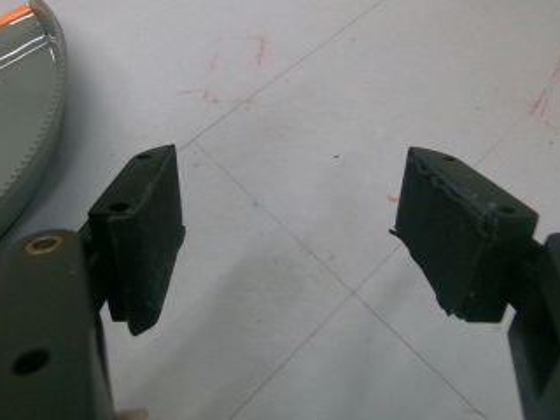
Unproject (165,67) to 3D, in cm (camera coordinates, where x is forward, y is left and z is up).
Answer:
(18.3, 5.6, 7.0)

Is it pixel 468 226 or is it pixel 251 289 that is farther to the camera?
pixel 251 289

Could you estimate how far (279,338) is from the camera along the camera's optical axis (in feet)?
0.41

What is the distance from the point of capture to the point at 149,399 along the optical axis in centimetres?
11.8

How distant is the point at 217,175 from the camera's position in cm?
15.5

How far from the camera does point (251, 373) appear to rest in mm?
121

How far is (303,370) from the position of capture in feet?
0.40

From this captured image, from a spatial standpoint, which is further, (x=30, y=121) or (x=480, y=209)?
(x=30, y=121)

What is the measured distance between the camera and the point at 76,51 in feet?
0.62

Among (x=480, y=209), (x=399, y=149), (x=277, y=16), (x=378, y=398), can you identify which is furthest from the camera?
(x=277, y=16)

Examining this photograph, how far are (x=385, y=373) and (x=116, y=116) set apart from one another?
0.500 feet

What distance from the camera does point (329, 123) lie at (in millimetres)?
165

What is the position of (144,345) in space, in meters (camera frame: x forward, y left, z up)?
(0.126, 0.046, -0.046)

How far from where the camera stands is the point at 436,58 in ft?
0.59

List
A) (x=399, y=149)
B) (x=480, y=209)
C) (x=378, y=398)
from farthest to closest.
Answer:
(x=399, y=149) → (x=378, y=398) → (x=480, y=209)

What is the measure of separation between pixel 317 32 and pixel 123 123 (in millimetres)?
105

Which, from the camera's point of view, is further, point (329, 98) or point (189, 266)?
point (329, 98)

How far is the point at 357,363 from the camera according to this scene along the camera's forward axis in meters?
0.12

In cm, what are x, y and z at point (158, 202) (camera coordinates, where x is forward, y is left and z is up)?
(9.0, 2.9, 0.2)

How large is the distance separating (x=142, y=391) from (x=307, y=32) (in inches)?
6.83

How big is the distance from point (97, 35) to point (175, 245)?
0.500 feet

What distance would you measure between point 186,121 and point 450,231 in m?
0.12

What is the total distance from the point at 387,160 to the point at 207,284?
0.09m
